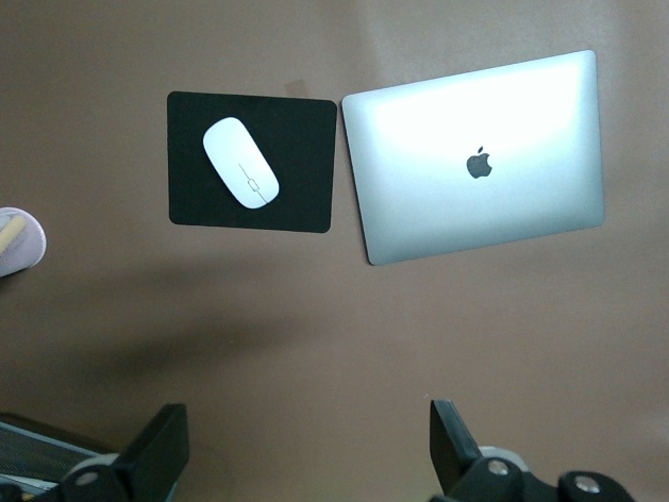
the spot at (241, 453) farther than the spot at (462, 98) by = 10.3 cm
depth at the spot at (524, 257) = 53.1 cm
dist the spot at (516, 188) to the spot at (92, 249) = 54.8 cm
the spot at (285, 57) distance to camera = 48.8 cm
